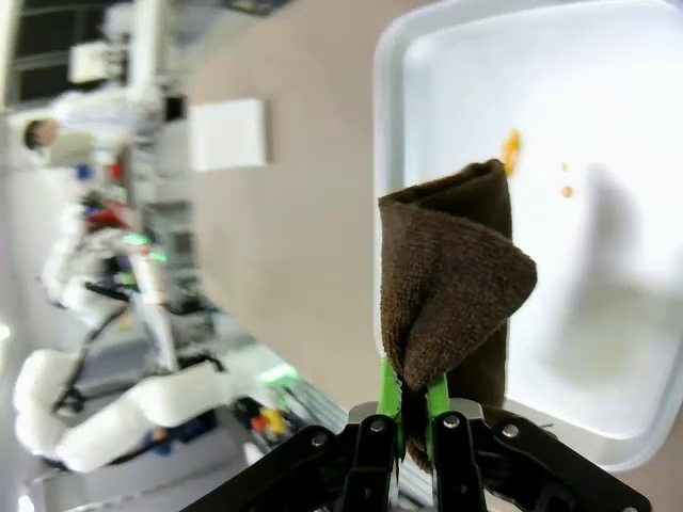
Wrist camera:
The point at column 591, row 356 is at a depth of 24 centimeters.
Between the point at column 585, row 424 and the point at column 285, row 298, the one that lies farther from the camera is the point at column 285, row 298.
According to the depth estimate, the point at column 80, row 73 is 319 centimeters from the camera.
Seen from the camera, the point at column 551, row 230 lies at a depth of 26 centimeters.
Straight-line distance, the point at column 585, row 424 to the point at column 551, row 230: 16 centimeters.
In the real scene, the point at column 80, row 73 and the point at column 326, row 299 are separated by 440 centimeters, point to point.
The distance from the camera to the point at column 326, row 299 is 52 centimeters.
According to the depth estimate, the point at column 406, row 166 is 36 centimeters from the camera.
